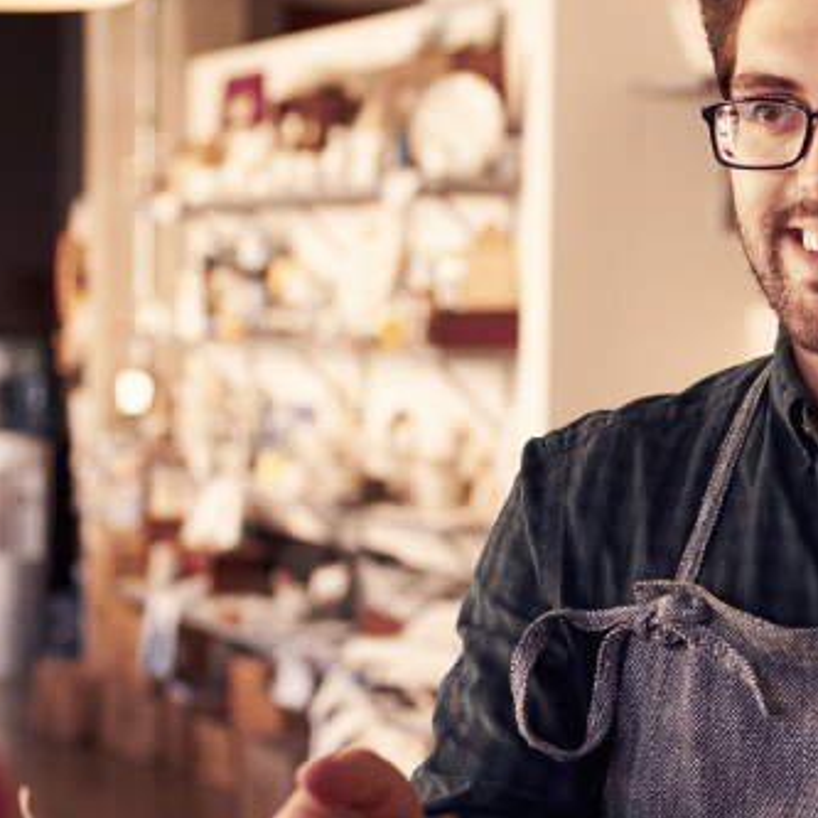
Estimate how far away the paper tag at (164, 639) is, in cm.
666.4
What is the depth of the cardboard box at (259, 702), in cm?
687.5
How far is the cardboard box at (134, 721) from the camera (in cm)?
775.4
